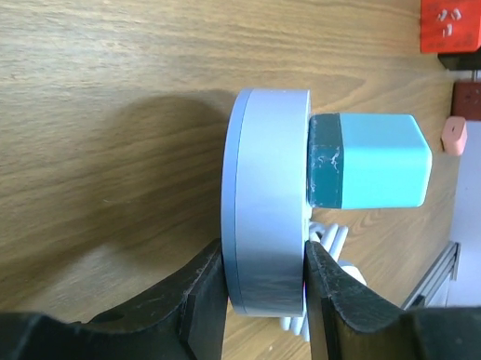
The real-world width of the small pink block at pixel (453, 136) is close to 1.4 in.
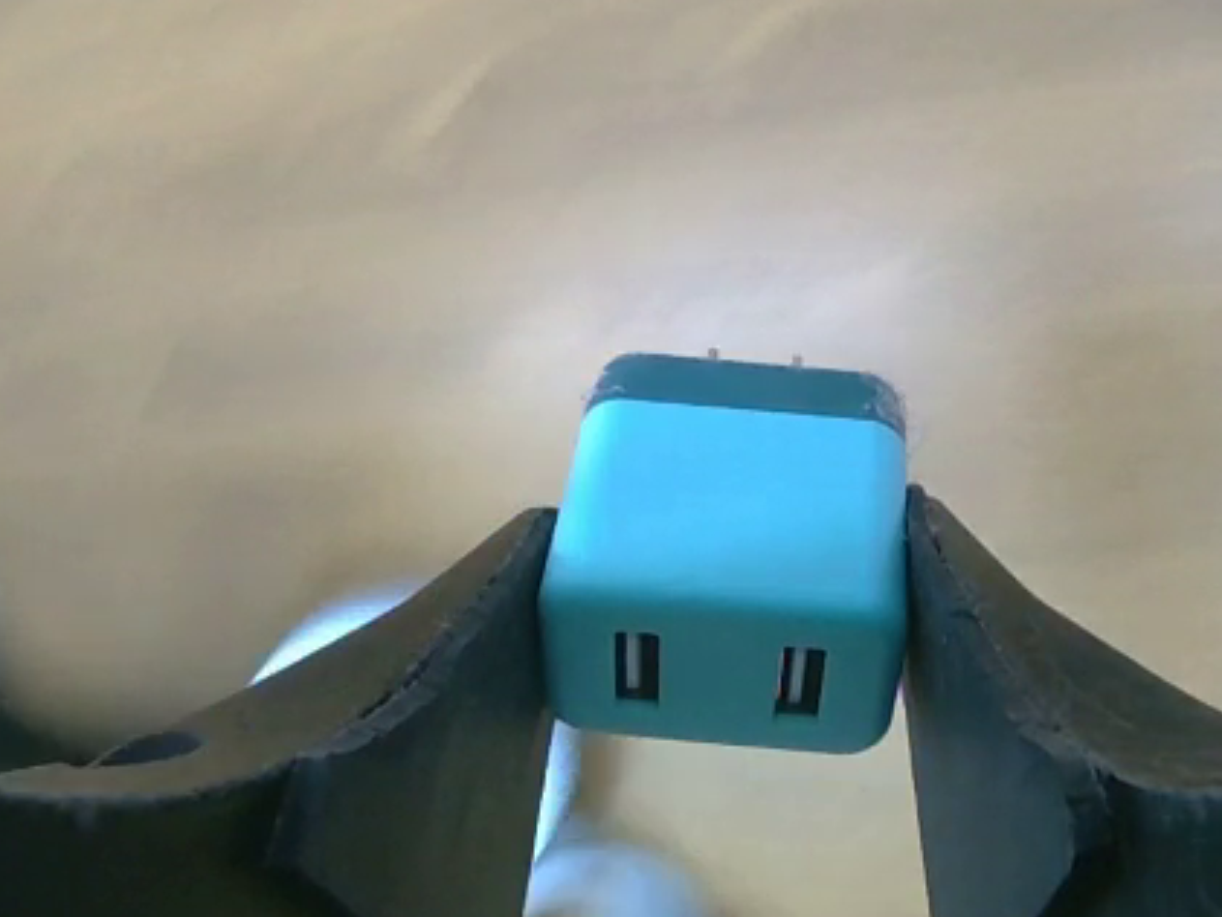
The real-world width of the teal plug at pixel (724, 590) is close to 1.5 in.
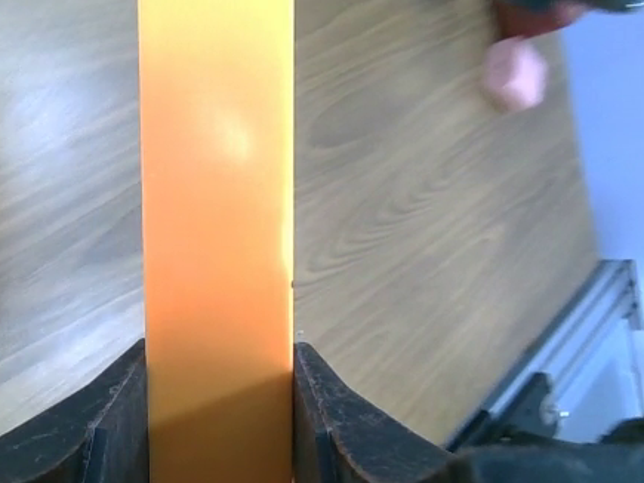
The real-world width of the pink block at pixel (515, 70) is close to 2.0 in.
